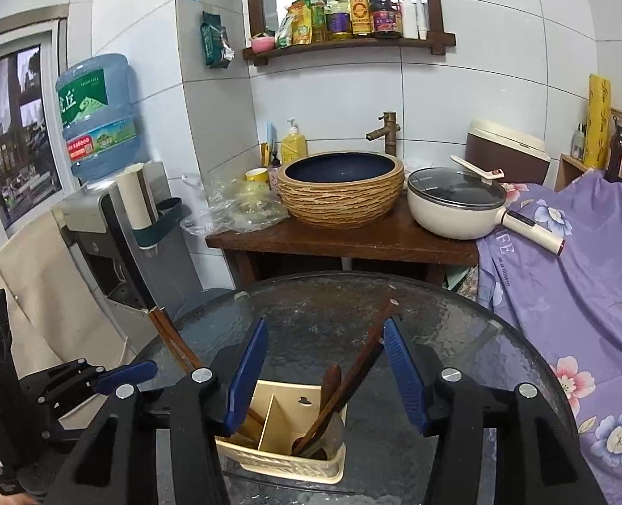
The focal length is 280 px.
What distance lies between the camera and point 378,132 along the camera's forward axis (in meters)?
0.83

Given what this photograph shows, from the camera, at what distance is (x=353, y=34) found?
69.2cm

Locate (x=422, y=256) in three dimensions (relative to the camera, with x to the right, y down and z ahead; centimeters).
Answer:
(27.6, 1.0, 64.5)

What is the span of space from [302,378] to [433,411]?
365mm

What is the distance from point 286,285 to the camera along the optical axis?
595 millimetres

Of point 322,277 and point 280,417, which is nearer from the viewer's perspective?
point 280,417

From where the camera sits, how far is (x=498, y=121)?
0.76 meters

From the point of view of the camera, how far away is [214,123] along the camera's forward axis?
80.3 centimetres

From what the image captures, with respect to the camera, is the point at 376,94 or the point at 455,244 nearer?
the point at 455,244

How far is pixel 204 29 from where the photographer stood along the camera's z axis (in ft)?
1.98

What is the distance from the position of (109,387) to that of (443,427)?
0.21 metres

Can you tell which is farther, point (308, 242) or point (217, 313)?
point (308, 242)

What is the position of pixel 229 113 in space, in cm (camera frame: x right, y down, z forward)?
(-29.8, -49.9, 86.9)

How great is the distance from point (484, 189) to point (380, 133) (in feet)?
1.29

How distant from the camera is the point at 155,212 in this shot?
0.70 meters

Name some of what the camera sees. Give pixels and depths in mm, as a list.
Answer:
- wooden spoon (330, 382): 197 mm
- wooden stand (343, 239): 717 mm
- cream two-compartment utensil holder (281, 458): 169 mm
- woven-look basin (341, 188): 657 mm
- thin dark stick (290, 485): 252 mm
- lidded white pan (455, 204): 570 mm

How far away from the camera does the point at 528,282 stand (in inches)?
20.27

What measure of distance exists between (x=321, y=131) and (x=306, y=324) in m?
0.79
